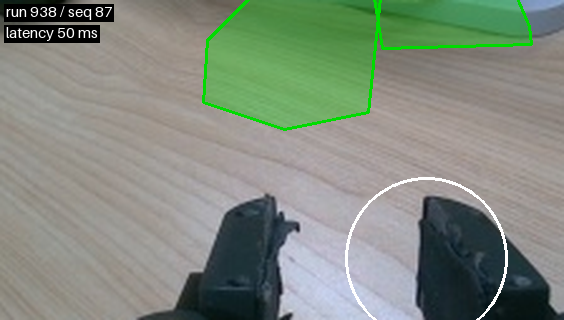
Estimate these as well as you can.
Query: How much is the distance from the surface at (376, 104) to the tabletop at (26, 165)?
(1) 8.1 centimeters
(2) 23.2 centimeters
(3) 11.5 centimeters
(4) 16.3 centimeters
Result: (4) 16.3 centimeters
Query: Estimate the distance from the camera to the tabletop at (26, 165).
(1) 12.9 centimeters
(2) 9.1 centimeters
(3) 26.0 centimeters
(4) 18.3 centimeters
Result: (3) 26.0 centimeters
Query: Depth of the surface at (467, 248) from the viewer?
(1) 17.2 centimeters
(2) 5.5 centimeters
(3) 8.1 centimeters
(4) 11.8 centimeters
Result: (3) 8.1 centimeters
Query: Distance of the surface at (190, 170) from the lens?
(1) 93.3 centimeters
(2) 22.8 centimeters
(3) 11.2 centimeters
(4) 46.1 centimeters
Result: (2) 22.8 centimeters
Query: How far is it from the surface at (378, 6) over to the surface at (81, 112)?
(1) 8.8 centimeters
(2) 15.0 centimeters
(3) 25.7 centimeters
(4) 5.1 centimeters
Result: (2) 15.0 centimeters
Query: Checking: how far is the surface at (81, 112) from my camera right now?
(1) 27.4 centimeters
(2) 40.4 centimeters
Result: (1) 27.4 centimeters
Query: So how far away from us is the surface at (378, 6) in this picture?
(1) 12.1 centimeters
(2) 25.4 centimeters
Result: (2) 25.4 centimeters
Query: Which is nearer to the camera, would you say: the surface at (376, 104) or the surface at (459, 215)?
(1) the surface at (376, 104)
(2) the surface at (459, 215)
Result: (2) the surface at (459, 215)
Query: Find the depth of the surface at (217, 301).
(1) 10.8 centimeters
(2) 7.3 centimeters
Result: (2) 7.3 centimeters
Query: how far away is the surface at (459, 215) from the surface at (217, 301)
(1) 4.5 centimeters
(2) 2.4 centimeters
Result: (1) 4.5 centimeters
